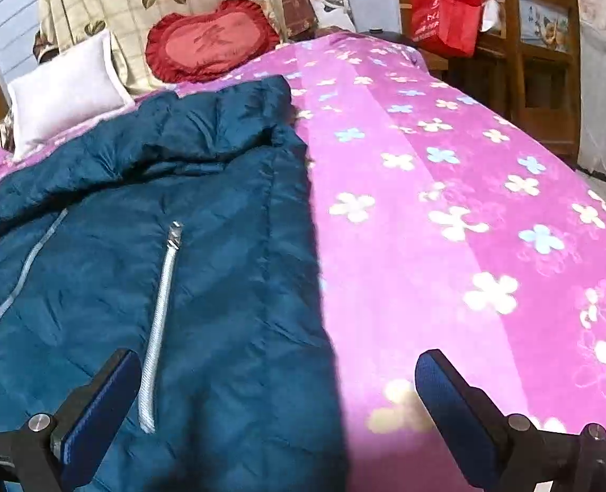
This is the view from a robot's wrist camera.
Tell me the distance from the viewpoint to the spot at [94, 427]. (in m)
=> Approximately 0.063 metres.
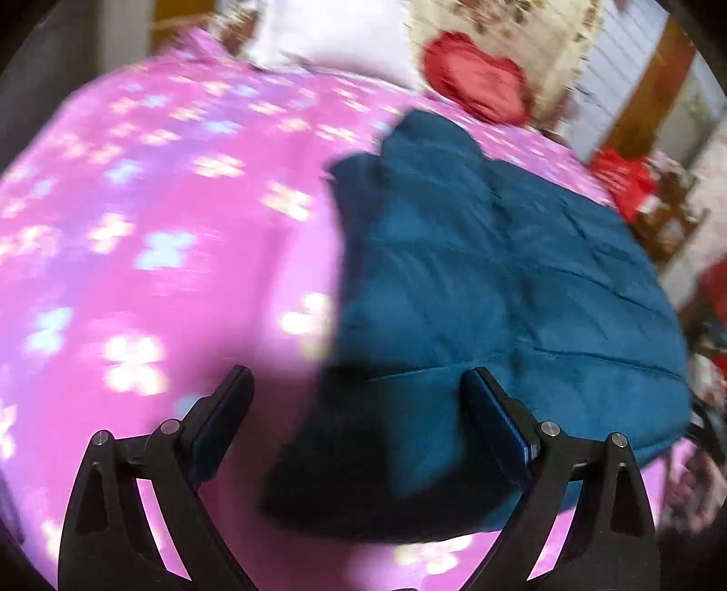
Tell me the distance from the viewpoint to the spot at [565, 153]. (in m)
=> Approximately 0.670 metres.
